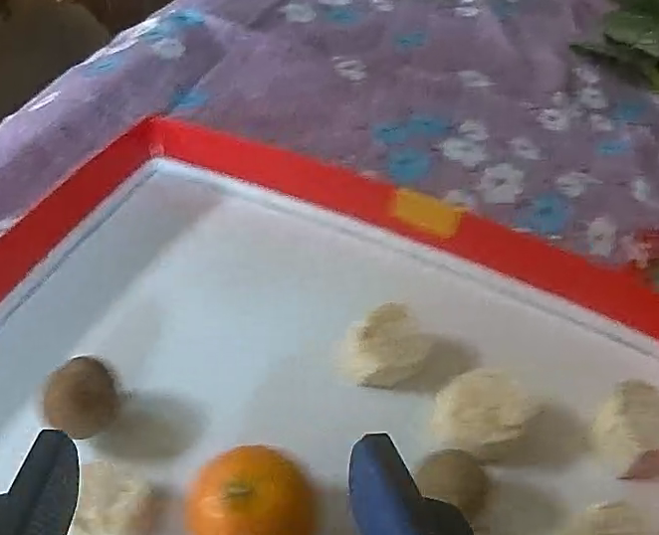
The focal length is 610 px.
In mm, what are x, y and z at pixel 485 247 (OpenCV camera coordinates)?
(60, -8, 231)

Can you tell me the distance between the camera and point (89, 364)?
0.165 metres

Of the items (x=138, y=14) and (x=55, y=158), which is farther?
(x=138, y=14)

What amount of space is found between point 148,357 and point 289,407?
50 mm

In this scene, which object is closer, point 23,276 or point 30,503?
point 30,503

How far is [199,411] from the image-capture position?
0.183 m

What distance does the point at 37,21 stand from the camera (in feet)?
3.676

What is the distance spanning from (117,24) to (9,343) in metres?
1.414

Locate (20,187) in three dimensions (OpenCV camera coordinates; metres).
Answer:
(-0.133, -0.037, 0.241)

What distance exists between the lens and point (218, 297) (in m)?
0.216

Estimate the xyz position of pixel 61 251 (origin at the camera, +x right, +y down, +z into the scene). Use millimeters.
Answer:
(-103, -7, 221)

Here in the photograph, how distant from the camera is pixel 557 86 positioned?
38.0cm

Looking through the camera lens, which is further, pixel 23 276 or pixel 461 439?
pixel 23 276

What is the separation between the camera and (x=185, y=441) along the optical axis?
175mm

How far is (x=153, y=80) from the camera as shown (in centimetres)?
30.9

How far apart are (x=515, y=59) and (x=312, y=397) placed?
12.09 inches

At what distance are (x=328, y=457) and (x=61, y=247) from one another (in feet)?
0.426

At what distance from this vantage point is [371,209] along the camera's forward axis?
0.789 feet

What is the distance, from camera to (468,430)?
173 mm

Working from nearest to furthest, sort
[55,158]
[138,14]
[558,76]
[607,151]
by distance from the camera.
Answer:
[55,158] → [607,151] → [558,76] → [138,14]

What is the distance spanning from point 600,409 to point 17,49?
1157 millimetres

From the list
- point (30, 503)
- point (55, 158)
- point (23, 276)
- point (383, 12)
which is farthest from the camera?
point (383, 12)

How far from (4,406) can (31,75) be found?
0.915 m
